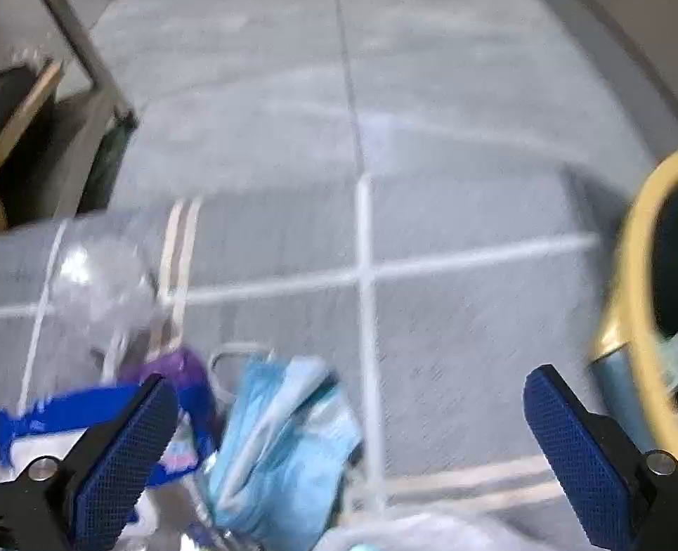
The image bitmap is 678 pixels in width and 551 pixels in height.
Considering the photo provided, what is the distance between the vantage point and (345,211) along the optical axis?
10.38 inches

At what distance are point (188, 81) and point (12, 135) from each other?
1.280ft

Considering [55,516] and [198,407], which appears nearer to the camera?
[55,516]

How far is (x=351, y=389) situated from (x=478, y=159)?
438mm

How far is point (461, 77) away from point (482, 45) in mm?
114

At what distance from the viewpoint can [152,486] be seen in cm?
17.9

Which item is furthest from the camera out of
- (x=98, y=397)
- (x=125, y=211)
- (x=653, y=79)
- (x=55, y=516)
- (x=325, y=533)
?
(x=653, y=79)

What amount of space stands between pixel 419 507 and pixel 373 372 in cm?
7.4

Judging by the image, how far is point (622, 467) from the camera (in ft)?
0.21

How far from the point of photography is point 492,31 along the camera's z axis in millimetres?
685

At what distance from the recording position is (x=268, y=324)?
0.24 m

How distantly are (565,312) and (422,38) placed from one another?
66.8cm

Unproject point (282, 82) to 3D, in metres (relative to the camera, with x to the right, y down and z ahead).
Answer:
(-0.100, -0.333, 0.693)

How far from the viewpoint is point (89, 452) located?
0.234 feet

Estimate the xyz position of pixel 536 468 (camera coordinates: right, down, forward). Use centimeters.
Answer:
(9.4, 9.5, 17.9)

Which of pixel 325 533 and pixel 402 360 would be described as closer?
pixel 325 533

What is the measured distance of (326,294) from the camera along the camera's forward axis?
24.2 cm

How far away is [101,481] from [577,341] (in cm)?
21.6

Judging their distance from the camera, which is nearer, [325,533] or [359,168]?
[325,533]

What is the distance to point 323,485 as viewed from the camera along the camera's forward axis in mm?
179

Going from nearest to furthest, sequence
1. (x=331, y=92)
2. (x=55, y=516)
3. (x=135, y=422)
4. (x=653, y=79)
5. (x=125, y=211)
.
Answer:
(x=55, y=516), (x=135, y=422), (x=125, y=211), (x=653, y=79), (x=331, y=92)

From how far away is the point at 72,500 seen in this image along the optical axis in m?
0.06

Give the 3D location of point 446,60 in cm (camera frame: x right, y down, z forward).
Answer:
(18.3, -36.8, 65.9)
